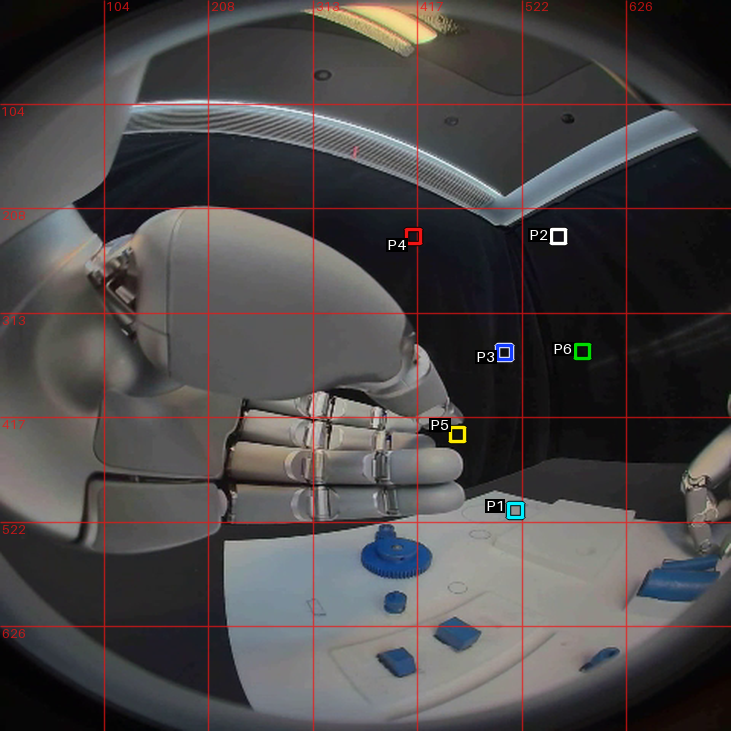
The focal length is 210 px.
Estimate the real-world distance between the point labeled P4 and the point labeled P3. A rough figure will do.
62 cm.

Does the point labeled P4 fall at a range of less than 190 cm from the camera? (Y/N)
Y.

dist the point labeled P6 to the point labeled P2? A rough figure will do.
93 cm.

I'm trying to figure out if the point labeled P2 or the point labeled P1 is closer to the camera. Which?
The point labeled P1.

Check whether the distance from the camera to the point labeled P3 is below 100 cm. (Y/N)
Y.

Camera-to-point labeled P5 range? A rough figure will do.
61 cm.

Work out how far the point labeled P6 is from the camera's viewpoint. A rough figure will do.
85 cm.

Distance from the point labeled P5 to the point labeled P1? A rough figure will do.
36 cm.

